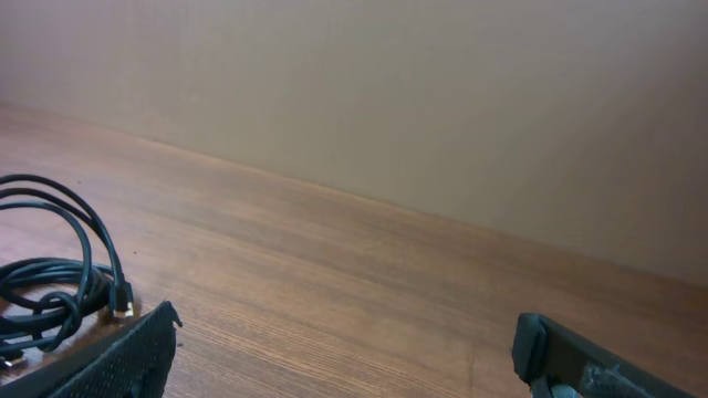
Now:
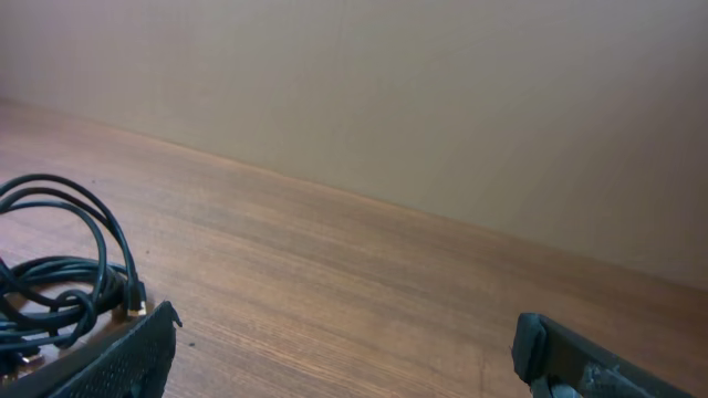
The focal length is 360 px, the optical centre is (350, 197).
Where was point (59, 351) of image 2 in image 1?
[43, 354]
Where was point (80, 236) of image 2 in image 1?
[64, 237]
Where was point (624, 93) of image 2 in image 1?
[609, 90]
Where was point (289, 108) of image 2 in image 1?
[278, 107]
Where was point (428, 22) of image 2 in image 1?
[416, 20]
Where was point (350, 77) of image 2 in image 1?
[339, 75]
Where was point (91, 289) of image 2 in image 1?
[75, 290]
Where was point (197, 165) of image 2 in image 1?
[185, 164]
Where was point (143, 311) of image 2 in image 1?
[130, 312]
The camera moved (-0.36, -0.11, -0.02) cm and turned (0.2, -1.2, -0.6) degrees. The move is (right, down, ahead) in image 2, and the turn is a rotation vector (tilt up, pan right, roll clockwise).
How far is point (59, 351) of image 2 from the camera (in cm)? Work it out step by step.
Match in image 1: (43, 354)
Lens distortion: small
Without the rotation = (43, 354) rotated by (-0.2, 1.2, 0.6) degrees = (54, 350)
Disparity in x = 54 − 59 = -5 px, too small to triangulate
Estimated depth ≈ 27.5 cm
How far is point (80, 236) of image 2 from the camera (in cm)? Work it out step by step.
Match in image 1: (64, 237)
Lens distortion: small
Without the rotation = (64, 237) rotated by (-0.2, 1.2, 0.6) degrees = (76, 235)
Disparity in x = 76 − 80 = -4 px, too small to triangulate
Estimated depth ≈ 40.1 cm
